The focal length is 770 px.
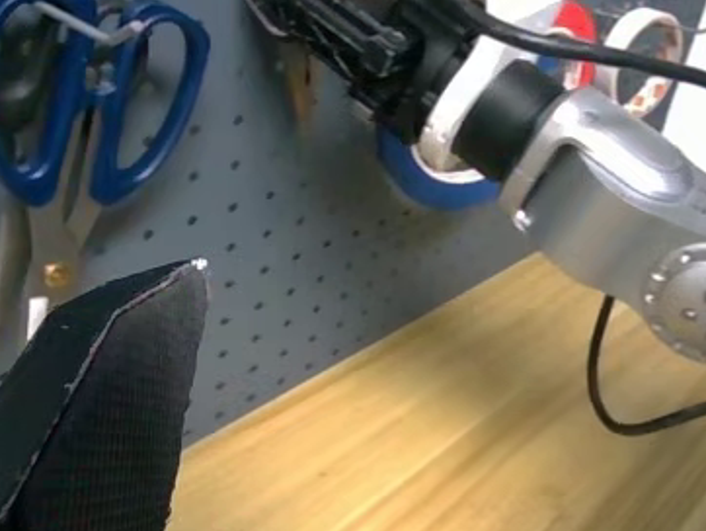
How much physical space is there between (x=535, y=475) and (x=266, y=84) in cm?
28.8

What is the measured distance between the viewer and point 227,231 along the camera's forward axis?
15.39 inches

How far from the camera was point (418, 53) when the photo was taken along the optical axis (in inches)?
11.65

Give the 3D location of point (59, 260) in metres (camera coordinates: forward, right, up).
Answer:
(0.319, -0.119, 0.002)

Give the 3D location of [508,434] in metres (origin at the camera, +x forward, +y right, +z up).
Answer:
(0.500, 0.100, -0.109)

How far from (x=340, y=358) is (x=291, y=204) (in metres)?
0.139

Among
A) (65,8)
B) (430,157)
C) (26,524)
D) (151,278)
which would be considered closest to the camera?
(26,524)

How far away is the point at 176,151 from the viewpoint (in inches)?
13.74

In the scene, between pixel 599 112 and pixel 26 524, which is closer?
pixel 26 524

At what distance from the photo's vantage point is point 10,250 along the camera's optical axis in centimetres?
31.3

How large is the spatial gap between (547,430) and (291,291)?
19.5 cm

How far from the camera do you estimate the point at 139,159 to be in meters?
0.311

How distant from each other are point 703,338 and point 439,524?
0.716 feet

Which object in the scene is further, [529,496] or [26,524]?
[529,496]

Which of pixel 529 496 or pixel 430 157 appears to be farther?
pixel 529 496

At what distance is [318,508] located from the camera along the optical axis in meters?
0.435

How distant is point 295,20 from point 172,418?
9.82 inches

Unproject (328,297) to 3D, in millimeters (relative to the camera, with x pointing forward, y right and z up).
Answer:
(489, -15, -20)

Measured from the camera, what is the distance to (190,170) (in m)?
0.362

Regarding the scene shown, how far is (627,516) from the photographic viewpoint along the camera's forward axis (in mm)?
461

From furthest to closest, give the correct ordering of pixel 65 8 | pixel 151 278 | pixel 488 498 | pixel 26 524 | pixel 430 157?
1. pixel 488 498
2. pixel 430 157
3. pixel 65 8
4. pixel 151 278
5. pixel 26 524

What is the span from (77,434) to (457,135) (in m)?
0.245

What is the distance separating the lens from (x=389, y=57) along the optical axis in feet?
0.938
